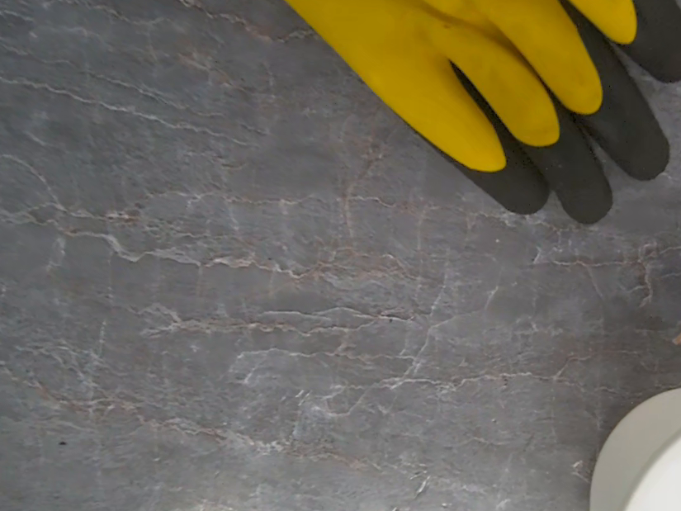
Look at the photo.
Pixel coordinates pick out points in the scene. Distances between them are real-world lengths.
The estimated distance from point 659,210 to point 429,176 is 9.1 cm.
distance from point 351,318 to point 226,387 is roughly 5.0 cm
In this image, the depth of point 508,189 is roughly 18.8 cm.
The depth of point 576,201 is 18.4 cm.
